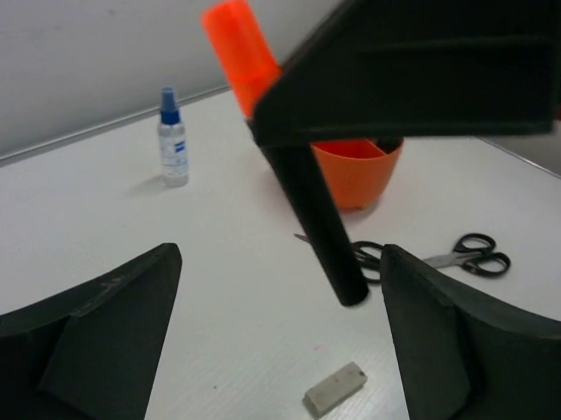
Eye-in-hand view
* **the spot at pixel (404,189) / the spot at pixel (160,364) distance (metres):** 0.39
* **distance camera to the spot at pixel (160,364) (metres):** 0.34
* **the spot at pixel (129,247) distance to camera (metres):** 0.43
